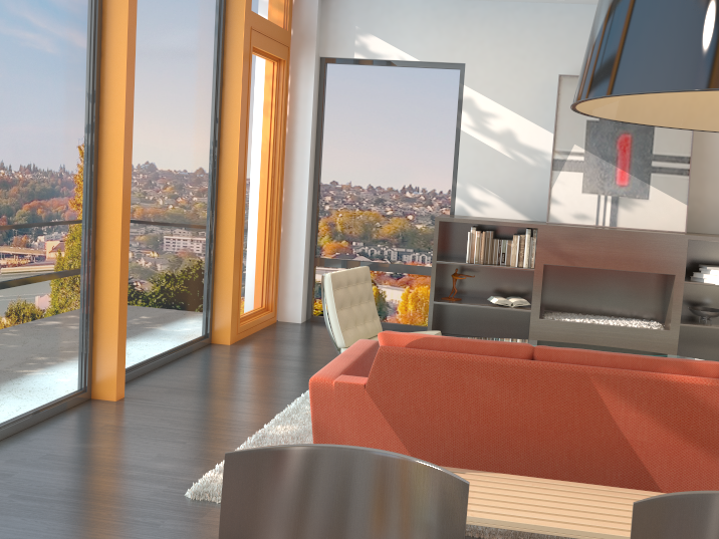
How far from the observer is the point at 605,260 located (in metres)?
7.49

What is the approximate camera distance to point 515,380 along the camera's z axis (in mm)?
3584

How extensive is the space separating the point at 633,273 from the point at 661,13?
7.06 m

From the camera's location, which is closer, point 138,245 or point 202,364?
point 138,245

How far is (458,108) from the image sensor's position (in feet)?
27.4

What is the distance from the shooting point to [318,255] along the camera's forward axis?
347 inches

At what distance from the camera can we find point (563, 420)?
3583mm

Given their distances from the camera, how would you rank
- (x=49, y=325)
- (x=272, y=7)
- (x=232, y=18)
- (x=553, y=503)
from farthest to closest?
(x=272, y=7) > (x=232, y=18) > (x=49, y=325) > (x=553, y=503)

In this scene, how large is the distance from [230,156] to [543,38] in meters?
3.08

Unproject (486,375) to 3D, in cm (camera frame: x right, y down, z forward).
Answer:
(52, 43, 361)

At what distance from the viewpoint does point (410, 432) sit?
3.76 meters

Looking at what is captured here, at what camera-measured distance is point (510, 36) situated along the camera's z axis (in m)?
8.15

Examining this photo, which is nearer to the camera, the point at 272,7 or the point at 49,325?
the point at 49,325

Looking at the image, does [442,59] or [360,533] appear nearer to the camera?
[360,533]

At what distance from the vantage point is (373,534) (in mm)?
1776

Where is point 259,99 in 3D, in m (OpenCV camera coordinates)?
(-0.89, -1.52, 8.01)

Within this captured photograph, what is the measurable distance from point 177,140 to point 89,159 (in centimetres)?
127

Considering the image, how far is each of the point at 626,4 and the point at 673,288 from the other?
23.2 ft

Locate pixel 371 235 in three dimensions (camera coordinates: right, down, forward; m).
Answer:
(0.11, -0.33, 8.70)

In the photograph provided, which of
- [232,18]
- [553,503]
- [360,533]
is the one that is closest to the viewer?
[360,533]

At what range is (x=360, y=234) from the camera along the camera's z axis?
28.6ft

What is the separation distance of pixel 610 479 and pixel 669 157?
4.79m

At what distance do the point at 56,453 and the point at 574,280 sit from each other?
4.59 metres
